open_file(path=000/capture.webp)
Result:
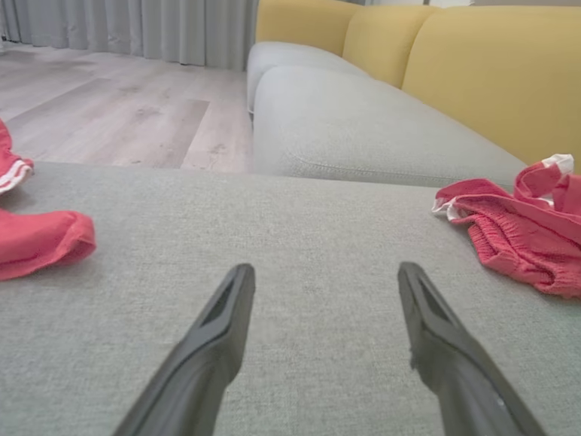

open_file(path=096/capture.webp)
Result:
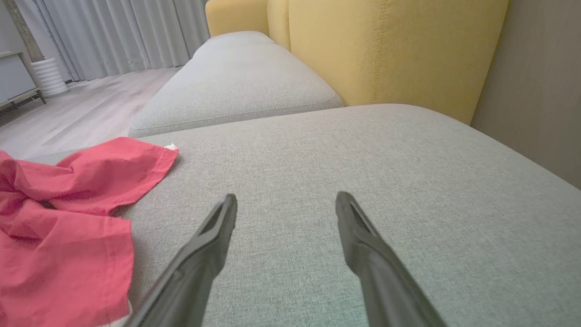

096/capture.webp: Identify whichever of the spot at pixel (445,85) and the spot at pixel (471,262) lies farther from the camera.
spot at pixel (445,85)
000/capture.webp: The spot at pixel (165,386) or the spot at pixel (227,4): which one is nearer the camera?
spot at pixel (165,386)
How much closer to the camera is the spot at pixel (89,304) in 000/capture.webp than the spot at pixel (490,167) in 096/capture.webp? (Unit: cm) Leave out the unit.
6.4
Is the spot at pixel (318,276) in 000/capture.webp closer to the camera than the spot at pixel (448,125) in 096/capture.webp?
yes
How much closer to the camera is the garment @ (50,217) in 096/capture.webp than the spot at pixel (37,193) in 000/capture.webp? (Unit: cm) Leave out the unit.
14.6
